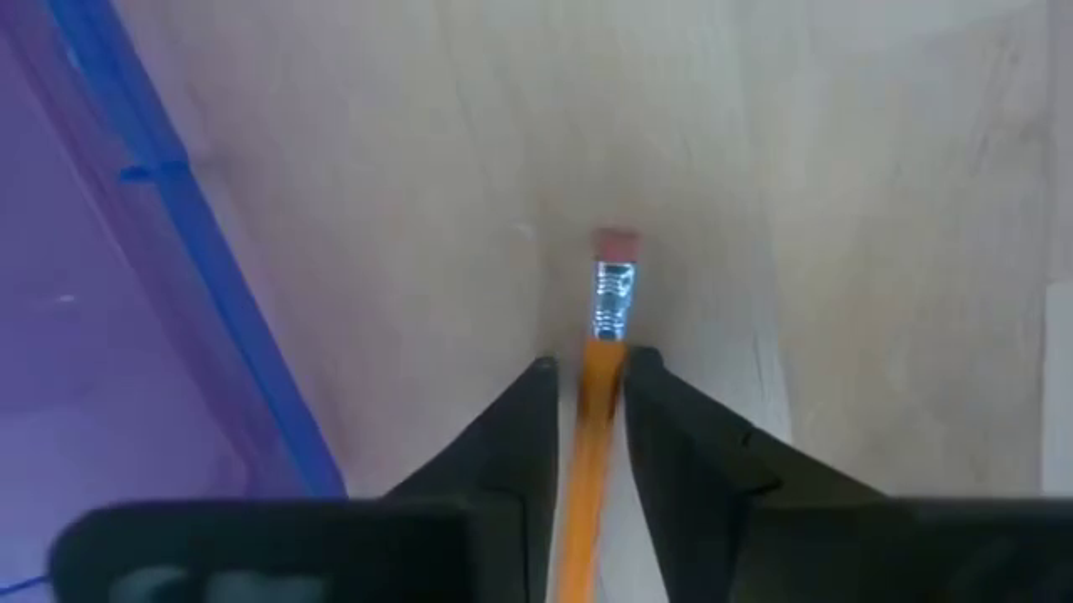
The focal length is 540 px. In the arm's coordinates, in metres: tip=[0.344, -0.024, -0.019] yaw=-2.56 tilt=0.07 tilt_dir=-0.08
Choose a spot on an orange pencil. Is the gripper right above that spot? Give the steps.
Orange pencil: at (590, 438)
Going straight down, the gripper lands at: (588, 394)
Error right in the picture ≈ 0.001 m
Error up in the picture ≈ -0.003 m
Picture right, in the arm's axes = (cos(yaw), sin(yaw)) = (cos(-2.56), sin(-2.56)) = (-0.836, -0.549)
Picture up, in the arm's axes = (-sin(yaw), cos(yaw)) = (0.549, -0.836)
Move = error right × picture right + error up × picture up = 0.001 × (-0.836, -0.549) + (-0.003) × (0.549, -0.836) = (-0.002, 0.002) m
Target = tip + move = (0.344, -0.024) + (-0.002, 0.002) = (0.342, -0.022) m
Distance to move = √((-0.002)² + 0.002²) = 0.003 m
Lined up (within 0.02 m)? 0.003 < 0.02, so yes
